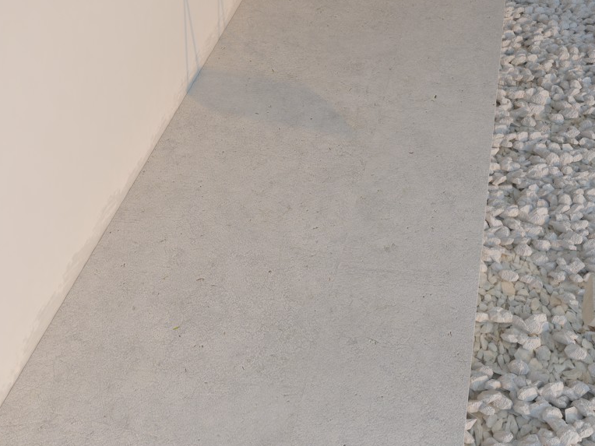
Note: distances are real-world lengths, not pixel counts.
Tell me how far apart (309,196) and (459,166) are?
525 mm

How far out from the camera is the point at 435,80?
2612 mm

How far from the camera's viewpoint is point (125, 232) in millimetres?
2016

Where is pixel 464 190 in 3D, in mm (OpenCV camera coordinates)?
(533, -104, 2192)

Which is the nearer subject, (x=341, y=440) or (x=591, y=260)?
(x=341, y=440)

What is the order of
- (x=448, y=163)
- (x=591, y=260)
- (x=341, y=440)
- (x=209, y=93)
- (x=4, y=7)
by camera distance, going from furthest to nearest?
(x=209, y=93), (x=448, y=163), (x=591, y=260), (x=341, y=440), (x=4, y=7)

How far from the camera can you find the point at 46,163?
1638 millimetres

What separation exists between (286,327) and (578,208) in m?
1.05

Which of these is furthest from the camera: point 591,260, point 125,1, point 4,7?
point 591,260

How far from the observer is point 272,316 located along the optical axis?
182 centimetres

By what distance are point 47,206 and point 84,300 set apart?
0.30 metres

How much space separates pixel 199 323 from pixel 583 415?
101cm

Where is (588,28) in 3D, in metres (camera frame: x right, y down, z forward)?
(1.24, -0.83, 2.96)

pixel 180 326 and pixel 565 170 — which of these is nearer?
pixel 180 326

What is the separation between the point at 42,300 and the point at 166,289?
314 millimetres

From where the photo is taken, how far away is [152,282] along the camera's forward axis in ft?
6.20

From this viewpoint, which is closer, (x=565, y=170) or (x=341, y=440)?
(x=341, y=440)

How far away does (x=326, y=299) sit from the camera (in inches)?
73.4

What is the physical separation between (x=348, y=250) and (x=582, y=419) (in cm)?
78

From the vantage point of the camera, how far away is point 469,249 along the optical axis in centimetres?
201

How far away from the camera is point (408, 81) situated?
260cm

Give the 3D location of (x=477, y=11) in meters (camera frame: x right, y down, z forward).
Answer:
(0.77, -0.90, 2.98)

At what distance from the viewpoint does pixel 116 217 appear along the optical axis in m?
2.06
